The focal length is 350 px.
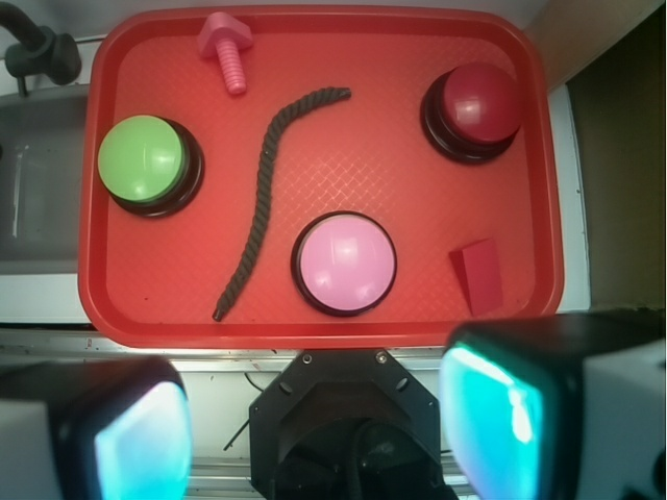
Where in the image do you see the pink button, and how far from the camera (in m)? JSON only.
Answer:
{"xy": [344, 264], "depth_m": 0.259}

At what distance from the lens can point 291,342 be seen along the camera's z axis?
28.0 cm

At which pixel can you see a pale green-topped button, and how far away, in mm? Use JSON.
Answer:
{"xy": [147, 160], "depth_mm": 266}

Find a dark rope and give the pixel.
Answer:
[265,188]

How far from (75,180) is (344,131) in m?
0.252

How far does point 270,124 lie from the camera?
11.50 inches

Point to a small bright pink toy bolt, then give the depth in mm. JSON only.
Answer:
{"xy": [227, 49], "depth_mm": 283}

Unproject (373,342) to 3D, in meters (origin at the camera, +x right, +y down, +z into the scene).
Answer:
(0.046, 0.071, 0.279)

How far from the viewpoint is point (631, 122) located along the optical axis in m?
0.249

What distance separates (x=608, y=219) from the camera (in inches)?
11.15

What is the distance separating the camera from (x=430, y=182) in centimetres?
30.1

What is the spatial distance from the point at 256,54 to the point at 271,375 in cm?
28.8

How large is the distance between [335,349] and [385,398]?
54mm

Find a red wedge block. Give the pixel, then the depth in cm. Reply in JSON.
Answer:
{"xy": [478, 275], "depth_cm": 28.1}

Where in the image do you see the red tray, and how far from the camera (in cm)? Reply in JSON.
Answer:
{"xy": [314, 324], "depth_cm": 28.9}

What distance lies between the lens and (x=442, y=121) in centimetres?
28.4

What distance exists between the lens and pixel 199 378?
292 mm

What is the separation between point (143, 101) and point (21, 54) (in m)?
0.119

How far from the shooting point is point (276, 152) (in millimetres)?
299

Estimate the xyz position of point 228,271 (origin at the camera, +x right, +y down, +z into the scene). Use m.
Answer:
(-0.075, 0.014, 0.292)
